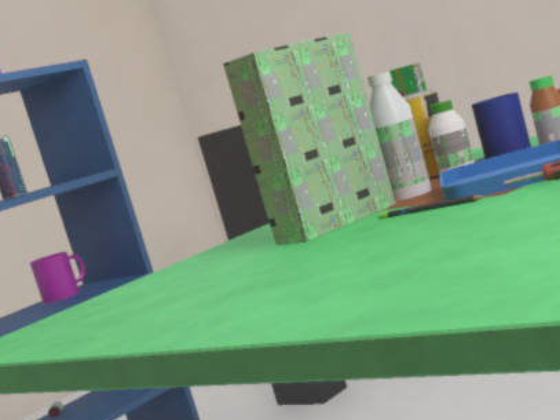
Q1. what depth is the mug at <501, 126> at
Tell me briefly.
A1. Somewhere near 4 feet.

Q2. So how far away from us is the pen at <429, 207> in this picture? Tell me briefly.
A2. About 3 feet.

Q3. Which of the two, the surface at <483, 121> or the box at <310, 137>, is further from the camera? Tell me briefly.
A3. It would be the surface at <483, 121>.

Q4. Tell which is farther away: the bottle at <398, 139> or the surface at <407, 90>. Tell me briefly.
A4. The surface at <407, 90>, I'd say.

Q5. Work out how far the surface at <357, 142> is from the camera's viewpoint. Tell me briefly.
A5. Approximately 4 feet.

